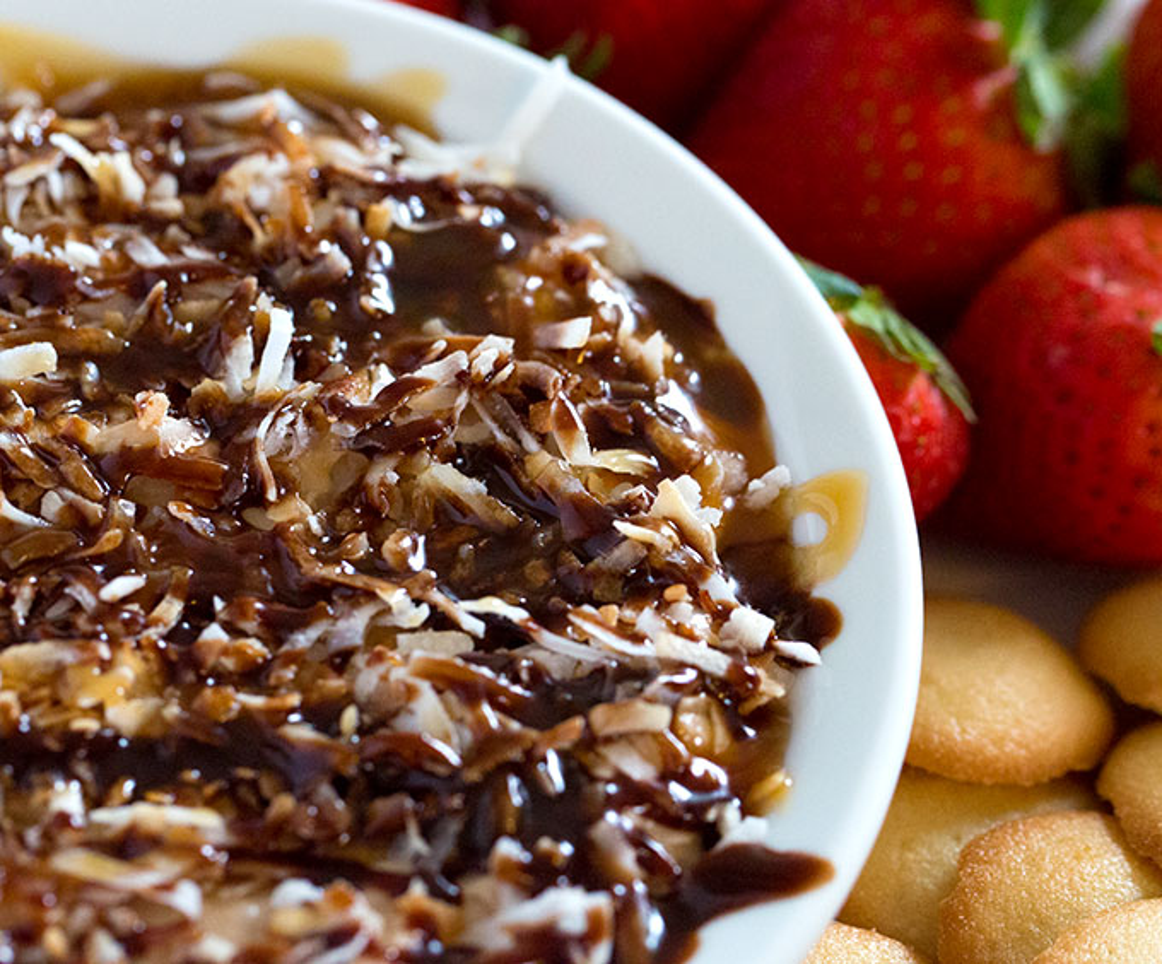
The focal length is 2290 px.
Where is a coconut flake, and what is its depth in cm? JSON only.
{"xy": [274, 351], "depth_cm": 27.7}
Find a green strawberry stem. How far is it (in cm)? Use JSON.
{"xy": [889, 330], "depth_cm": 33.2}
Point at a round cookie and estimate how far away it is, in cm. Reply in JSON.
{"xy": [938, 846], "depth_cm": 30.8}
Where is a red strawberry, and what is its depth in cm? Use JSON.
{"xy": [906, 388], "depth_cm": 32.5}
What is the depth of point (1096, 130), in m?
0.37
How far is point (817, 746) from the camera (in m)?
0.26
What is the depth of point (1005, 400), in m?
0.34
